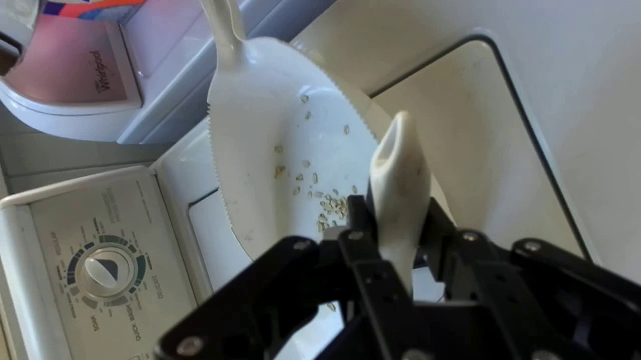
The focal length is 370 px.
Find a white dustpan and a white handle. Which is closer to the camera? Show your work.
White dustpan: pixel (294, 144), depth: about 36.4 cm
White handle: pixel (399, 171), depth: about 14.3 cm
Comparison: 14.3 < 36.4
Closer to the camera: white handle
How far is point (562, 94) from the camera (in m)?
0.223
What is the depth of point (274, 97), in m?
0.327
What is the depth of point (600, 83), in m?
0.209
